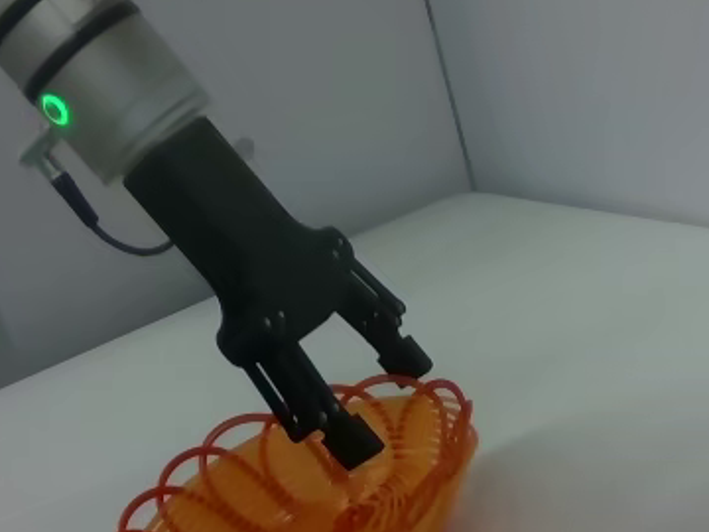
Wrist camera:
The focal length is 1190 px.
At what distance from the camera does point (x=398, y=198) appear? About 40.9 inches
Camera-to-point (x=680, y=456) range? About 19.9 inches
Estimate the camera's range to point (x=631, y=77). About 31.0 inches
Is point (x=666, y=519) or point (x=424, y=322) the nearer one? Point (x=666, y=519)
